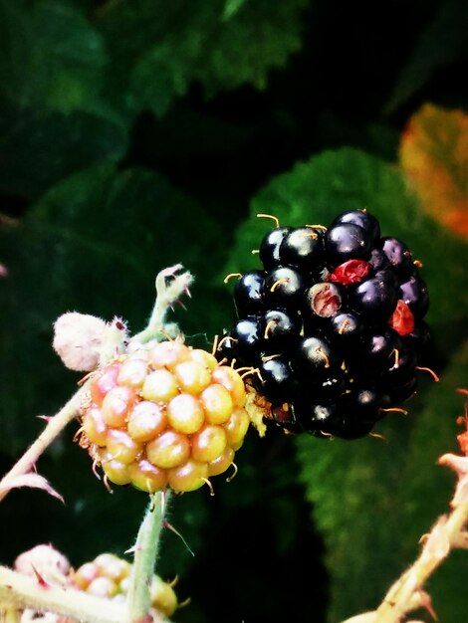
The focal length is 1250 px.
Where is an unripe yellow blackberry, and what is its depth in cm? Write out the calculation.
Location: (165, 418)
Edge pixels: (82, 434), (245, 400)
Apparent size = sqrt((245 - 82)^2 + (434 - 400)^2) = 167 px
Actual size ≈ 1.5 cm
Depth = focal length * actual size / apparent size = 1250 * 1.5 / 167 = 11.2 cm
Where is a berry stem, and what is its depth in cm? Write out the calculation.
Location: (146, 556)
Edge pixels: (133, 620), (159, 492)
Apparent size = sqrt((159 - 133)^2 + (620 - 492)^2) = 131 px
Actual size ≈ 1.2 cm
Depth = focal length * actual size / apparent size = 1250 * 1.2 / 131 = 11.5 cm
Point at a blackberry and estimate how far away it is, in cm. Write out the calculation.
Location: (330, 326)
Edge pixels: (312, 434), (353, 210)
Apparent size = sqrt((353 - 312)^2 + (434 - 210)^2) = 228 px
Actual size ≈ 2.2 cm
Depth = focal length * actual size / apparent size = 1250 * 2.2 / 228 = 12.1 cm
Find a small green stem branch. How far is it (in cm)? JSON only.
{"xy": [164, 305], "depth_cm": 12.1}
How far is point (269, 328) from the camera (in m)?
0.12
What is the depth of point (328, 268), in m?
0.12
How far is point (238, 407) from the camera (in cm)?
11.3
